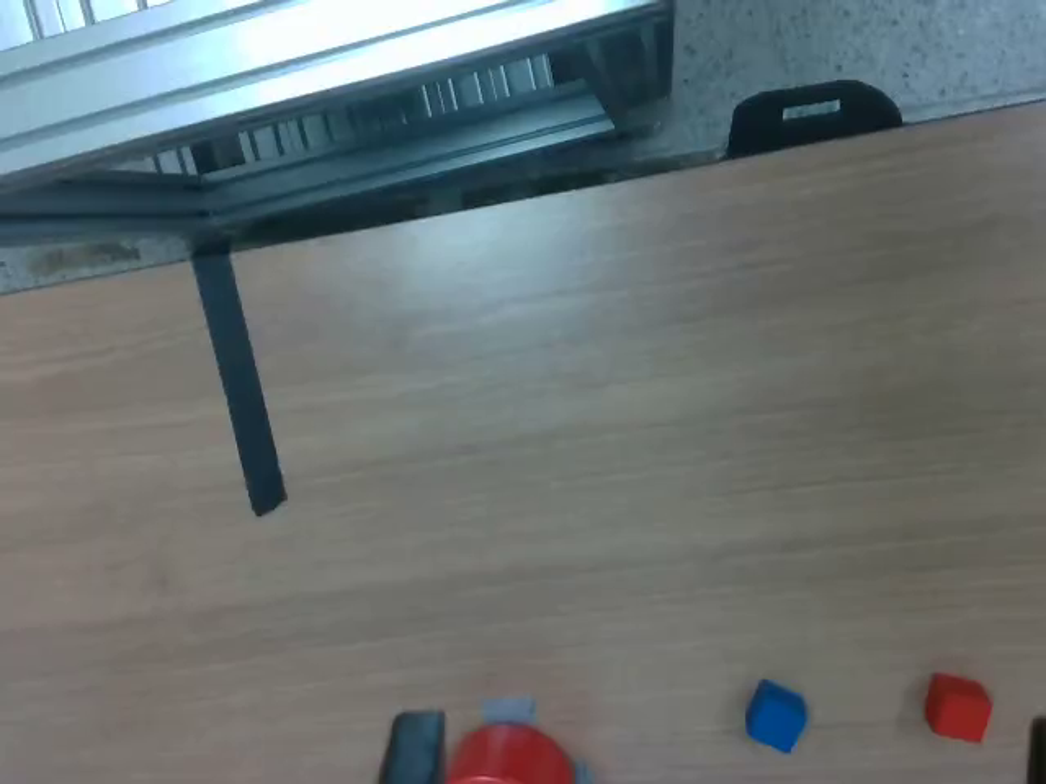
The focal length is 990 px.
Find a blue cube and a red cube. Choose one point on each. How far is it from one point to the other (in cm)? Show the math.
Blue cube: pixel (775, 717), depth ≈ 55.8 cm
Red cube: pixel (956, 701), depth ≈ 54.4 cm
Offset across the image ≈ 9.5 cm
Depth offset = 55.8 - 54.4 = 1.4 cm
Straight-line distance = √(offset across the image² + depth offset²) = √(9.5² + 1.4²) = 9.6 cm
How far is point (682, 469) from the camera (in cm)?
56.8
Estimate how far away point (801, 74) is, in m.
1.264
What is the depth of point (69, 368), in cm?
61.2
